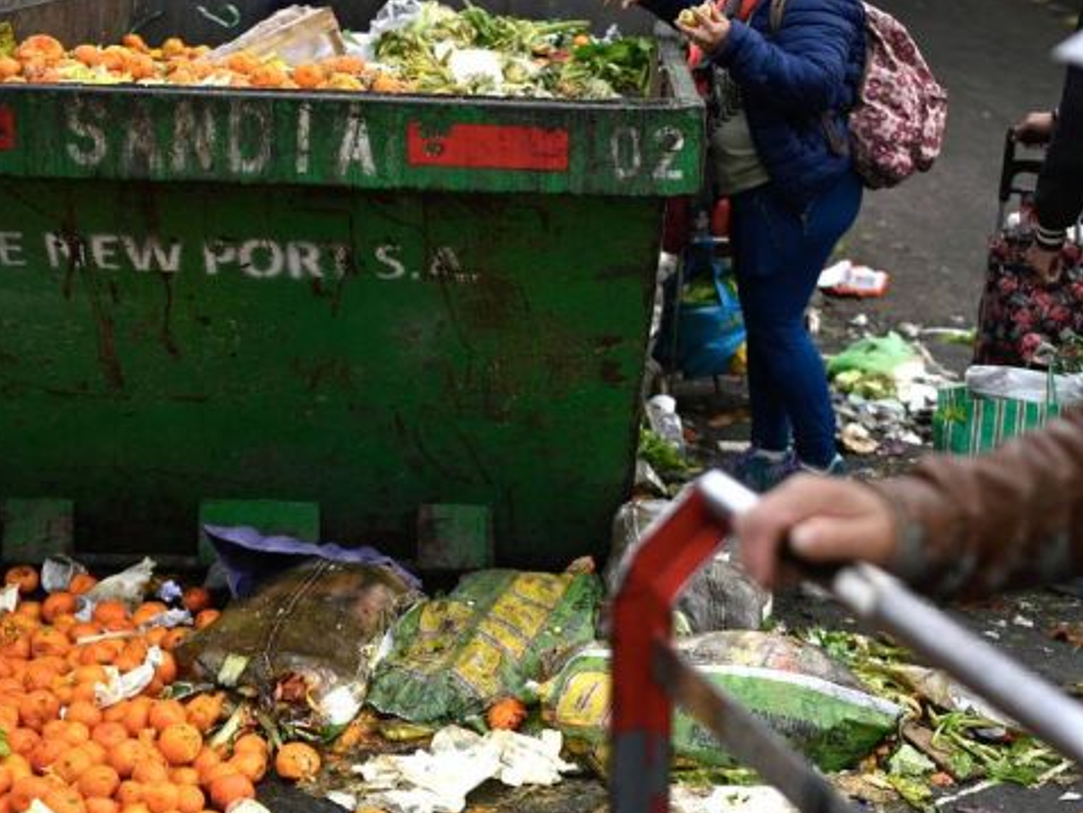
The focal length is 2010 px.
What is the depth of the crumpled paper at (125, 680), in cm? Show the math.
Edges: (94, 696), (164, 661)
True size ≈ 18.8 cm
Apparent size = √((164 − 94)² + (696 − 661)²) = 78 px
Distance = focal length × true size / apparent size = 2010 × 18.8 / 78 = 484.5 cm
